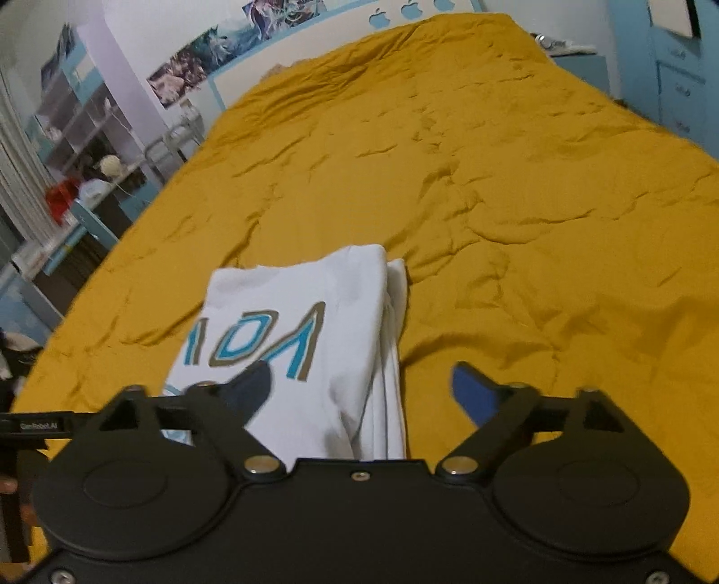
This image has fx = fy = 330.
[INFO] nearer to lens (the surface at (371,13) / the surface at (429,148)): the surface at (429,148)
[INFO] the surface at (492,261) to the surface at (148,93) straight line: 231.1 cm
[INFO] the surface at (478,324) ↔ the surface at (429,148) distance: 36.2 cm
[INFO] the surface at (641,369) vs the surface at (492,261) farther: the surface at (492,261)
[INFO] camera distance the surface at (148,93) minus the surface at (478,324): 131.6 cm
[INFO] the surface at (476,306) depth: 23.9 cm
